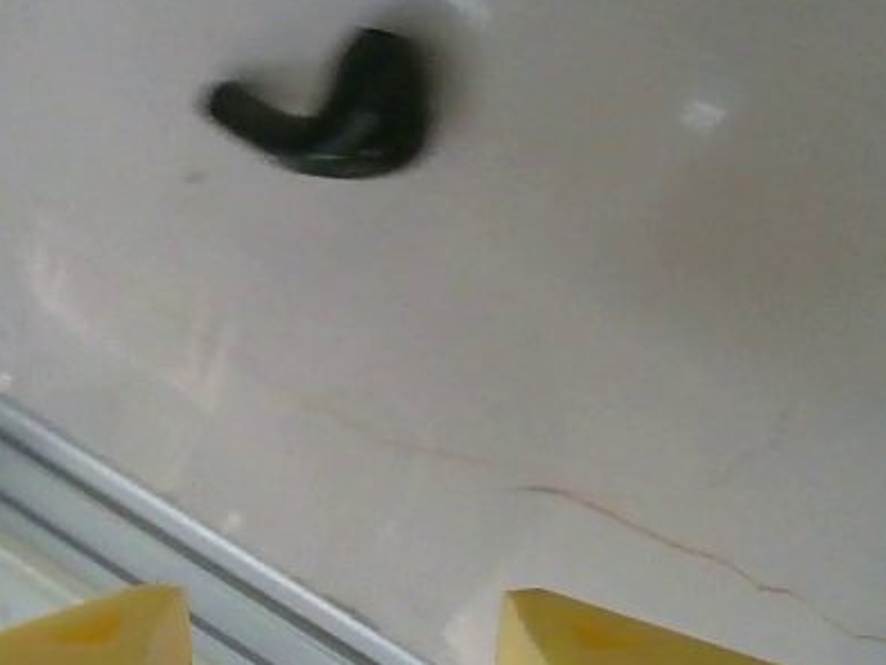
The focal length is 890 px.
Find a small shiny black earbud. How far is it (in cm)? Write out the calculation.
Position in the image: (369, 127)
Endpoints: (257, 146), (428, 81)
Span in the image = sqrt((428 - 257)^2 + (146 - 81)^2) = 183 px
Real span ≈ 2.2 cm
Distance from the camera = focal length * real span / span in the image = 890 * 2.2 / 183 = 10.7 cm
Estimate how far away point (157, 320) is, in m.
0.154
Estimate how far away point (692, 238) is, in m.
0.100
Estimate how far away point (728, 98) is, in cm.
8.9
